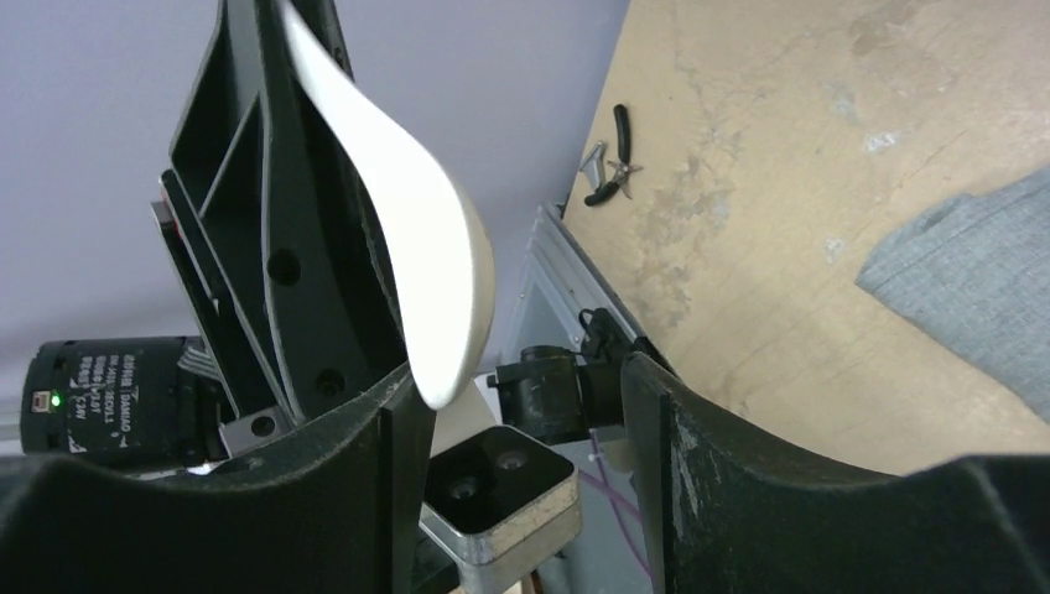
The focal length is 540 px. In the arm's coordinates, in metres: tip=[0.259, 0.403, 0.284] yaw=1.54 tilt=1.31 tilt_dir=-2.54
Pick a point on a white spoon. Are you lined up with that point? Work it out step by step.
White spoon: at (438, 246)
Spot straight below the gripper: (998, 337)
Error right in the image ≈ 0.038 m (measured in the arm's xy plane; from this camera angle, the point appears left of the landing spot)
Error up in the image ≈ 0.026 m
Image right, in the arm's axes = (cos(yaw), sin(yaw)) = (cos(1.54), sin(1.54)) = (0.031, 1.000)
Image up, in the arm's axes = (-sin(yaw), cos(yaw)) = (-1.000, 0.031)
Move = error right × image right + error up × image up = 0.038 × (0.031, 1.000) + 0.026 × (-1.000, 0.031) = (-0.025, 0.039) m
Target = tip + move = (0.259, 0.403) + (-0.025, 0.039) = (0.234, 0.442) m
Length of the move = √((-0.025)² + 0.039²) = 0.046 m
Lined up (within 0.02 m)? 0.046 ≥ 0.02, so no
